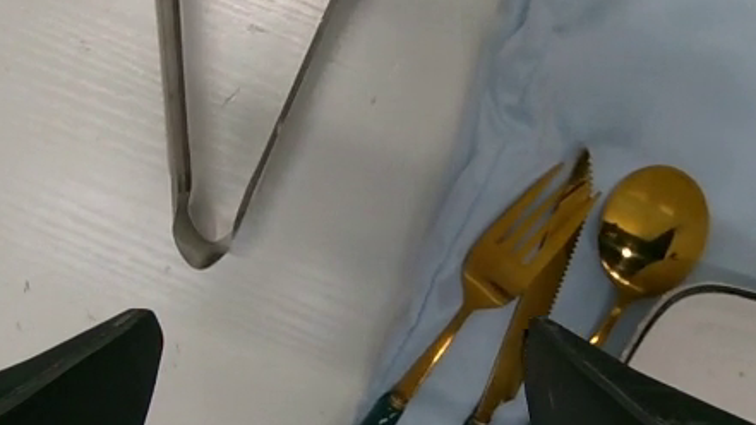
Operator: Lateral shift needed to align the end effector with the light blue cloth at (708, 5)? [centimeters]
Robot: Probably 11.5 centimeters right.
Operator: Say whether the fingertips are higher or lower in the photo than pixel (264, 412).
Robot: In the photo, the fingertips appear higher than pixel (264, 412).
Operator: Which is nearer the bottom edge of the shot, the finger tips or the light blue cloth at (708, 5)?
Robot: The finger tips are closer to the bottom edge than the light blue cloth at (708, 5).
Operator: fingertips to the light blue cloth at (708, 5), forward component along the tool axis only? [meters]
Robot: Still 0.114 meters.
